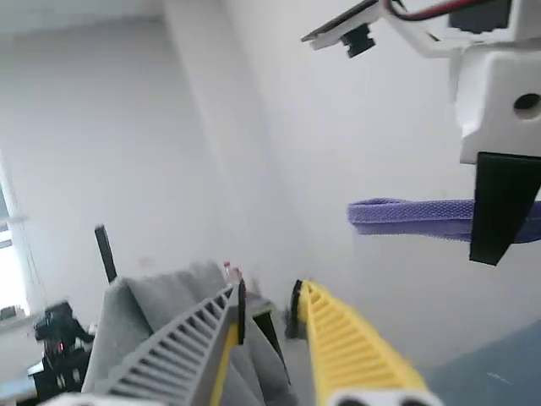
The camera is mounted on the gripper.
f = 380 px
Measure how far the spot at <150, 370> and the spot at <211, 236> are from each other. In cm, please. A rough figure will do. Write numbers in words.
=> one hundred eighty centimetres
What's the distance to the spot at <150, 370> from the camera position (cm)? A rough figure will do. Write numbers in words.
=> eight centimetres
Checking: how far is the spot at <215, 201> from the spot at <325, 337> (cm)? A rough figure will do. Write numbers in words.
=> one hundred seventy-eight centimetres
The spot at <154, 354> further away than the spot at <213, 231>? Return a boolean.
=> false
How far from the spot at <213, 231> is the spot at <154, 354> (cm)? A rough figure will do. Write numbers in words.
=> one hundred seventy-nine centimetres
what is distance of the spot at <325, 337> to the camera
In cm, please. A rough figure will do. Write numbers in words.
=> ten centimetres
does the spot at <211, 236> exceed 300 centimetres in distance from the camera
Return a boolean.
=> false
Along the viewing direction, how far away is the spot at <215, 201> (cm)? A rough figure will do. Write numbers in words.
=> one hundred eighty-six centimetres
